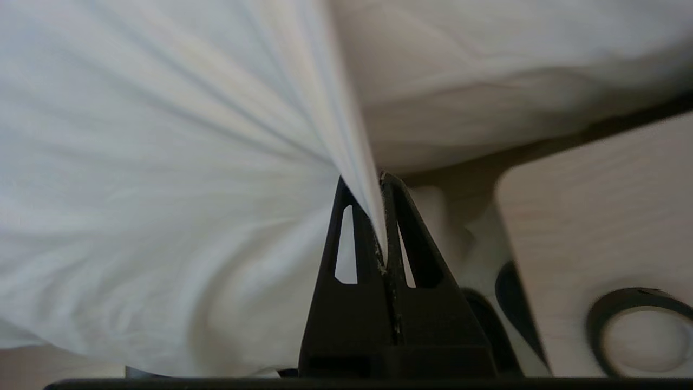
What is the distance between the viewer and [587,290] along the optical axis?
0.767 ft

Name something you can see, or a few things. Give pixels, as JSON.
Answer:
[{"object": "duvet", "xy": [162, 162]}]
